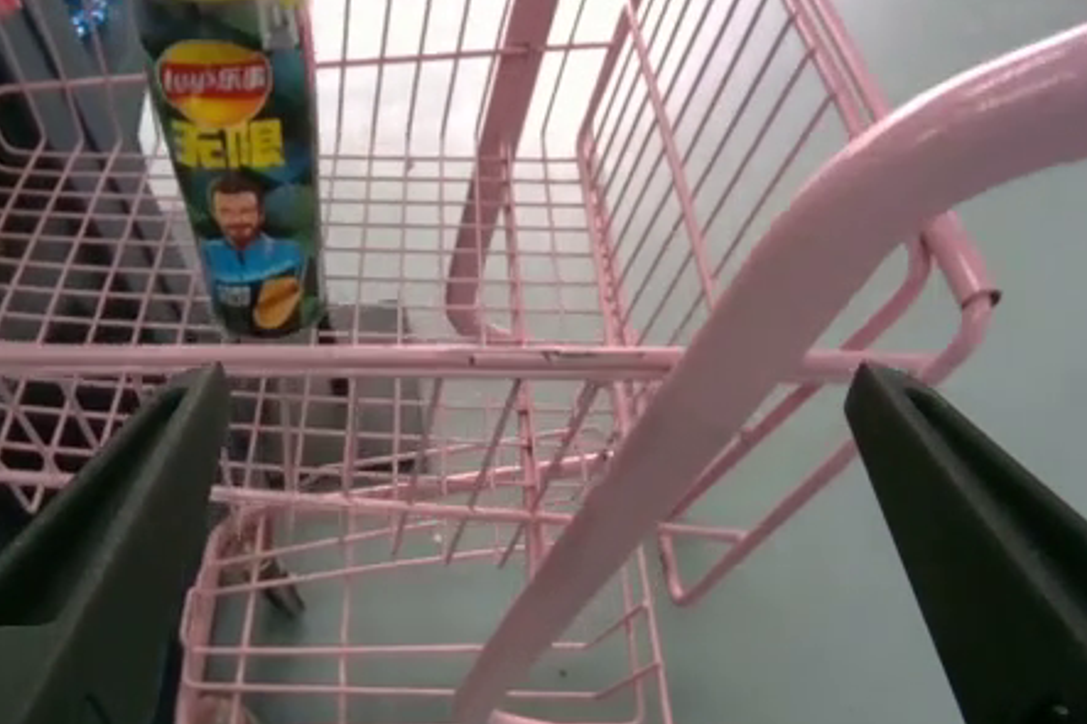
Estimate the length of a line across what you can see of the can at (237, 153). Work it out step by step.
Actual size ≈ 6.0 cm
Edges: (172, 161), (314, 145)
Size in the image = √((314 - 172)² + (161 - 145)²) = 143 px
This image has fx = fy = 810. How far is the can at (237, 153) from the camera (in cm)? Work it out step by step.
Depth = focal length × actual size / size in the image = 810 × 6.0 / 143 = 34.0 cm
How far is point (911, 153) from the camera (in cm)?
15.0
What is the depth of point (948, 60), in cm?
164.0
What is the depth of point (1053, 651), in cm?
7.6
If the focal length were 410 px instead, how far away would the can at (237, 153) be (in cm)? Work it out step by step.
Depth = focal length × actual size / size in the image = 410 × 6.0 / 143 = 17.2 cm
